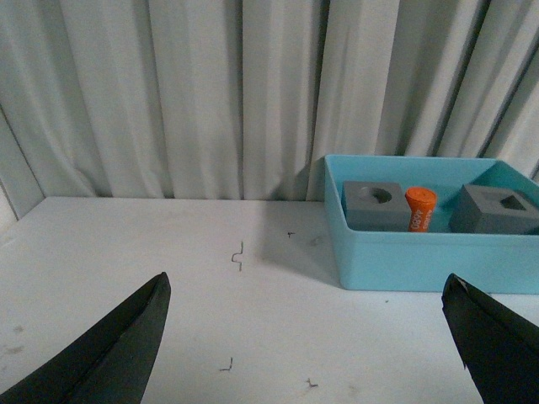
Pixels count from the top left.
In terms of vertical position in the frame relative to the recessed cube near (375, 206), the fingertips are further down.
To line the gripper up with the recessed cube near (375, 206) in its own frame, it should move 5.7 inches right and 6.8 inches down.
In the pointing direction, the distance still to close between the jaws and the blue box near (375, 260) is 10.1 inches.
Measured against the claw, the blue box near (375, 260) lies right.
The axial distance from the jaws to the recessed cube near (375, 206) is 13.6 inches.
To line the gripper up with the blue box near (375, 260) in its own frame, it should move 4.9 inches right and 7.9 inches down.
